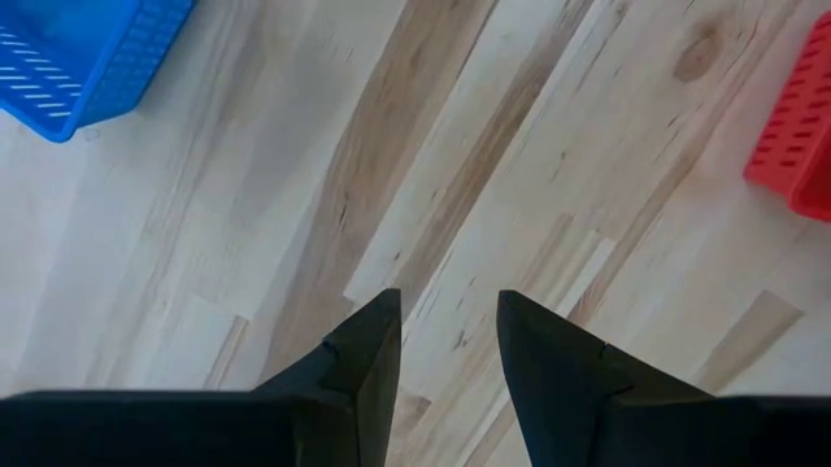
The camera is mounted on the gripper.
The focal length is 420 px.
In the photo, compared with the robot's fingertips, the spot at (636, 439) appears lower.
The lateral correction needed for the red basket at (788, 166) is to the right.
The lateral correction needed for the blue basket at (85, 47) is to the left.
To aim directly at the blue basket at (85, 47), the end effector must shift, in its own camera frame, up.
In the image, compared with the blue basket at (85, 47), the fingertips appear lower.
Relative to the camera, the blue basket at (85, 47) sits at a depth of 24 centimetres.
